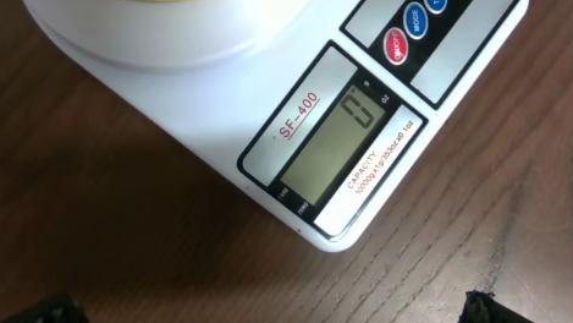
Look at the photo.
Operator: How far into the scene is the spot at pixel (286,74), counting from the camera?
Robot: 17.0 centimetres
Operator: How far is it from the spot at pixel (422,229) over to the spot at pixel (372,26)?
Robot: 9.4 centimetres
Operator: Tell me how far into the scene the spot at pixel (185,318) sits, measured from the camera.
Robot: 17.9 centimetres
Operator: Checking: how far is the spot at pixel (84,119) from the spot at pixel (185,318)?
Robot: 10.6 centimetres
